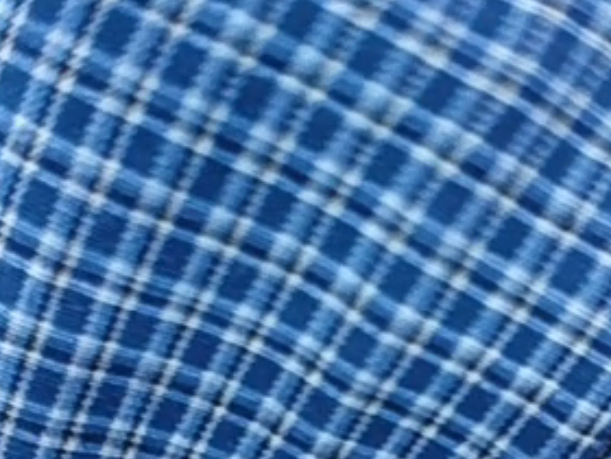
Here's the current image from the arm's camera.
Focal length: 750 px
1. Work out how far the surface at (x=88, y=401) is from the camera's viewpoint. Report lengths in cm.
9.1 centimeters.
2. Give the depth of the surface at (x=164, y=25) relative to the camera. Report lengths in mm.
88 millimeters.
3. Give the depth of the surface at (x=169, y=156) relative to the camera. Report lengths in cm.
8.9 centimeters.
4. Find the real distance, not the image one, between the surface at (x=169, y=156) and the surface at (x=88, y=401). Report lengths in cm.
3.2 centimeters.
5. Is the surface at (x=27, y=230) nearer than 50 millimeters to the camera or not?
No.
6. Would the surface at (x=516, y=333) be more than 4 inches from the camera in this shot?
No.
